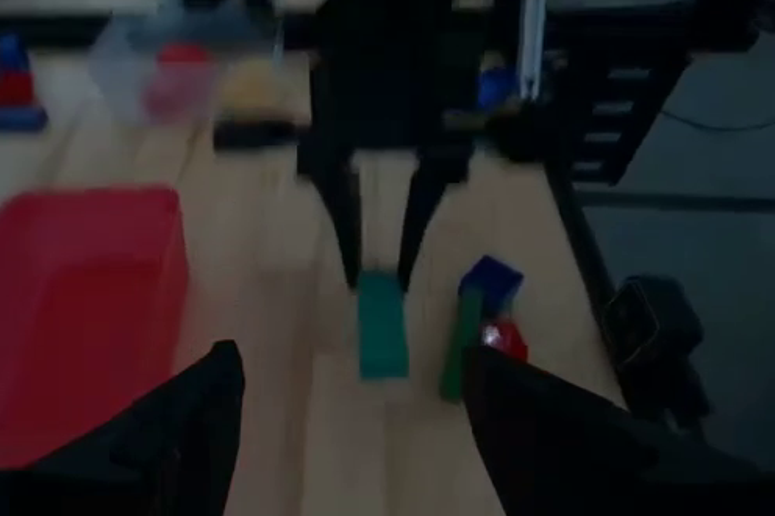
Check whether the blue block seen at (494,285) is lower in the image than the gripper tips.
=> no
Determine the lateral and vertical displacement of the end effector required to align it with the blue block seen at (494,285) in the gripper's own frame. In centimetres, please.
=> right 11.3 cm and down 6.5 cm
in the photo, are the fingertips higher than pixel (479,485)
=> yes
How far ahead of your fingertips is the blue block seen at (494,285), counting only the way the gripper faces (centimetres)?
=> 22.7 cm
